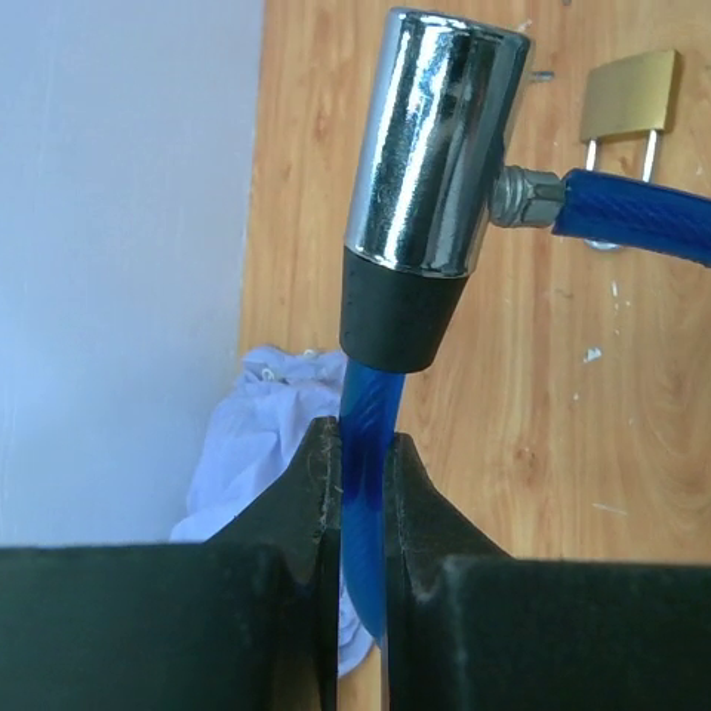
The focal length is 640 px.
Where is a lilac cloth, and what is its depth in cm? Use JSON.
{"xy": [286, 391], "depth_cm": 58.0}
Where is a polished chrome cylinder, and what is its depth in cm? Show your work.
Pixel: (452, 59)
Endpoints: (366, 131), (502, 160)
Size in pixels = √((502 − 366)² + (160 − 131)²) = 139 px
Real size ≈ 2.2 cm
Distance from the camera = focal length × real size ÷ size in pixels = 640 × 2.2 ÷ 139 = 10.1 cm
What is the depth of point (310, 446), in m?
0.127
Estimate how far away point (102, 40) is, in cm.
68.6
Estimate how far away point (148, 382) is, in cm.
70.8
